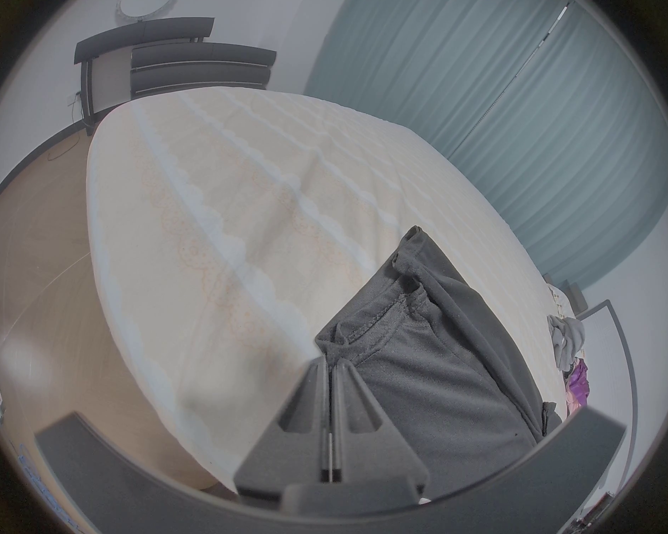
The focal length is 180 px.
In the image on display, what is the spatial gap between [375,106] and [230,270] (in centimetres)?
189.7

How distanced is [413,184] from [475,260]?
0.562 ft

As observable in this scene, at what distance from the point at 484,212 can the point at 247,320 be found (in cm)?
78.9

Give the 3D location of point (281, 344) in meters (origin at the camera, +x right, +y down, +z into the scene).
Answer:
(-0.027, 0.040, 0.089)

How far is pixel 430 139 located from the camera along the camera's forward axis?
1.168 m

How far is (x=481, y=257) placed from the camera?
0.283 metres

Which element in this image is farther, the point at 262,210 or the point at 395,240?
the point at 395,240

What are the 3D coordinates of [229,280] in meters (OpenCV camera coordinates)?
(-0.058, 0.007, 0.093)

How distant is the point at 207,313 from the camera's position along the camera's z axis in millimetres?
79

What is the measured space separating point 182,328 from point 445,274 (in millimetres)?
214

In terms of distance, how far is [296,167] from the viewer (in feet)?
0.568

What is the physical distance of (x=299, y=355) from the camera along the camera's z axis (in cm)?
9.0

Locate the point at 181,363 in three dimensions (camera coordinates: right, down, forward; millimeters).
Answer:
(-68, 43, 61)

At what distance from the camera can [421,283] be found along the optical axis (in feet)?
0.484

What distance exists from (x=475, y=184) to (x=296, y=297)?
1.638 metres

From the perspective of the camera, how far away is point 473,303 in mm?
166

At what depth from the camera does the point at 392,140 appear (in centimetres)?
46.3

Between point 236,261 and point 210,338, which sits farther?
point 236,261

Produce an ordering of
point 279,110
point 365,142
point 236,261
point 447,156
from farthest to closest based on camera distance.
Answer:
point 447,156 > point 365,142 > point 279,110 > point 236,261

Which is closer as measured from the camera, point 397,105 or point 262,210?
point 262,210

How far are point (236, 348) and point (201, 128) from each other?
0.240 m

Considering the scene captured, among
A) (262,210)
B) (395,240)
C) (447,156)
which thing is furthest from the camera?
(447,156)

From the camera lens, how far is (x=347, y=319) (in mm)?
108
